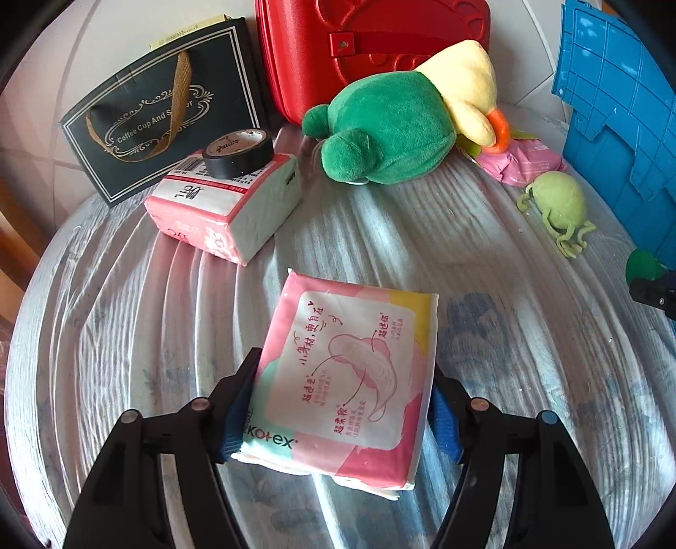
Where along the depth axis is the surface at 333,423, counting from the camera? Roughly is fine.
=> 8 centimeters.
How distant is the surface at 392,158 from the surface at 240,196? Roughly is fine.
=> 11 centimeters.
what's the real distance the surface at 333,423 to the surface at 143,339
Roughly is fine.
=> 17 centimeters.
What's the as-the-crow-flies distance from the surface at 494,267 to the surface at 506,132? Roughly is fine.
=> 13 centimeters.
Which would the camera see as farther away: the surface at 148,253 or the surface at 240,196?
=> The surface at 148,253.
